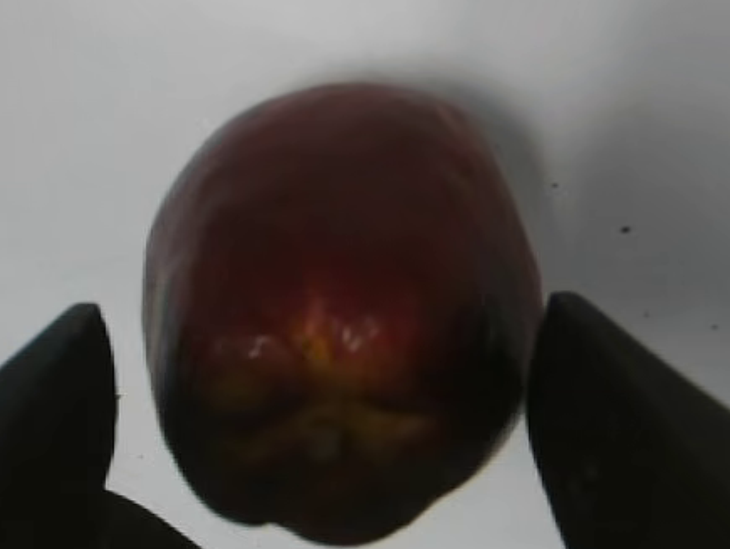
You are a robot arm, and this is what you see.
- Depth reading at the spot at column 62, row 499?
- 0.099 metres
- Which of the spot at column 67, row 323 and the spot at column 678, row 512 is at the front, depth-wise?
- the spot at column 678, row 512
- Measure the spot at column 10, row 37 to the spot at column 678, row 512, straight line.
- 0.161 metres
- Checking: how far is the spot at column 687, row 229 from my camera right now?
- 0.173 metres
- Which is the more faraway one, the spot at column 76, row 423 or the spot at column 10, row 37?
- the spot at column 10, row 37
- distance camera the spot at column 178, row 502
- 0.233 metres
